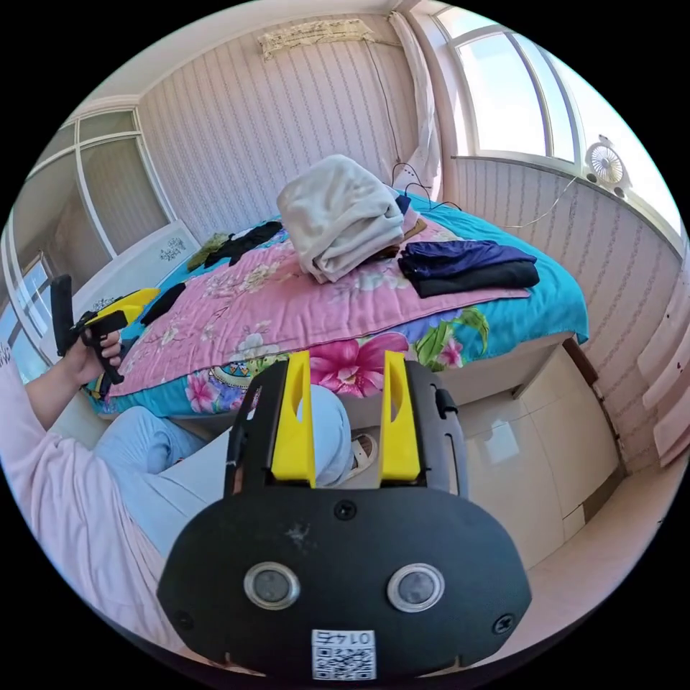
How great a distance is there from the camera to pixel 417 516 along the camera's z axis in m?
0.042

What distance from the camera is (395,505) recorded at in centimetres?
4.5

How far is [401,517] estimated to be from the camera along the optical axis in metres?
0.042

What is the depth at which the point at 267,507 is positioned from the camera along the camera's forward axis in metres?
0.044

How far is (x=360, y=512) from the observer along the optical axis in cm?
4.4

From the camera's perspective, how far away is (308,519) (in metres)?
0.042

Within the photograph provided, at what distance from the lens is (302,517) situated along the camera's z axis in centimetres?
4.2

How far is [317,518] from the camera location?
0.042m
